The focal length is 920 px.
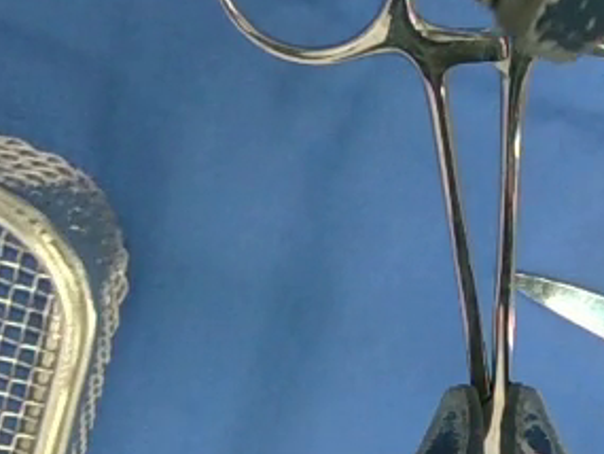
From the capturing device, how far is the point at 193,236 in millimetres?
247

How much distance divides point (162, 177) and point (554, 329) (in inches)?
4.32

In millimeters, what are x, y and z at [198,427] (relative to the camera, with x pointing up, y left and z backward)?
(-55, 27, -258)

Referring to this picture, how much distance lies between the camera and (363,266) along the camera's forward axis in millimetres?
244

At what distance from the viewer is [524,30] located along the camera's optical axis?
0.068 metres

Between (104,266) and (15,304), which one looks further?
(15,304)

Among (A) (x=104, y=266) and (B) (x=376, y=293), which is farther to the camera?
(B) (x=376, y=293)

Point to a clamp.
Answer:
[454,185]

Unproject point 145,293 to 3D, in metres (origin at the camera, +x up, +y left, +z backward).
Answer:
(-0.018, 0.039, -0.252)

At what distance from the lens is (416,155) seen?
0.237 meters

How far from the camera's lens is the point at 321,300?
0.247 meters

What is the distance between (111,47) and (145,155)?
0.027 metres

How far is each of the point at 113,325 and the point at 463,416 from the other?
0.451 feet

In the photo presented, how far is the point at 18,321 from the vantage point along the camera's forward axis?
0.257 metres

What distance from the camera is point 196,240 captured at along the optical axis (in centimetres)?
24.8

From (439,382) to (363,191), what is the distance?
0.057m

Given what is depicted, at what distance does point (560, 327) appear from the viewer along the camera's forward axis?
24.2cm
